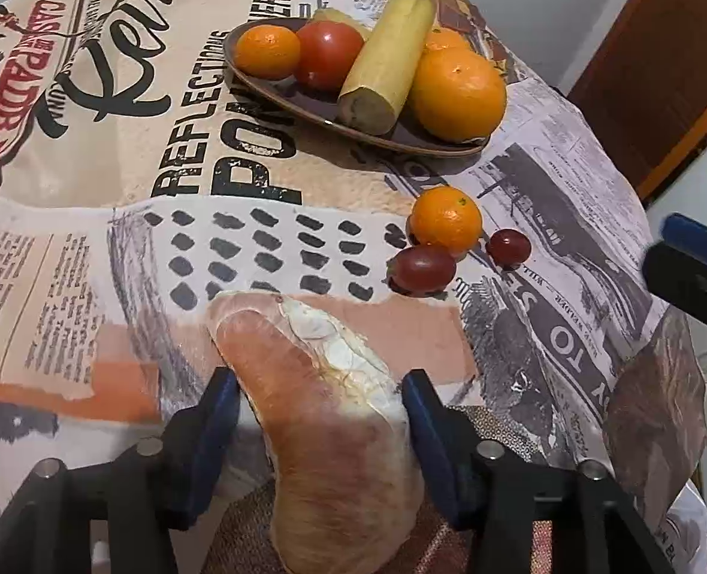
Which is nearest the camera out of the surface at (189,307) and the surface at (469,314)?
The surface at (189,307).

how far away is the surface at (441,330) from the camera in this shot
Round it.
15 cm.

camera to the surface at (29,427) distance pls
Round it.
8 cm.

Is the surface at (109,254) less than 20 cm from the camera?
Yes.

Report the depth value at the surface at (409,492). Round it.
10 cm.

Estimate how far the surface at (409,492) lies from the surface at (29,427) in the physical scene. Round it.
13 cm.

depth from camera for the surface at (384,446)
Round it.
10 cm.

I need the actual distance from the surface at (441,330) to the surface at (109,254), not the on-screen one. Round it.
14 cm.

